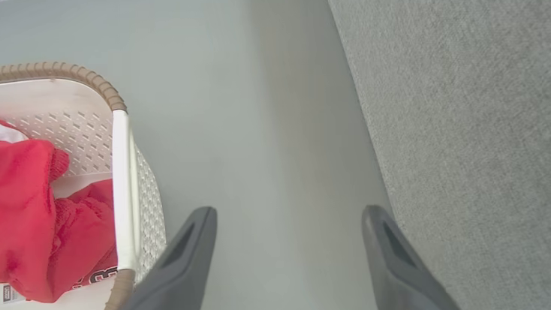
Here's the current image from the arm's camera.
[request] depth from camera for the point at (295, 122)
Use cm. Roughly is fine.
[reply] 44 cm
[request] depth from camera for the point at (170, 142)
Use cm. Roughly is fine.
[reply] 44 cm
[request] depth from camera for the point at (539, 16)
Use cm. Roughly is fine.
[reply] 12 cm
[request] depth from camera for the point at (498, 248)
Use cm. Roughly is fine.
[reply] 14 cm
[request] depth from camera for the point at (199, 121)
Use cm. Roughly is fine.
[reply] 45 cm
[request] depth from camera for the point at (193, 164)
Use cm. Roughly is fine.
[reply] 42 cm
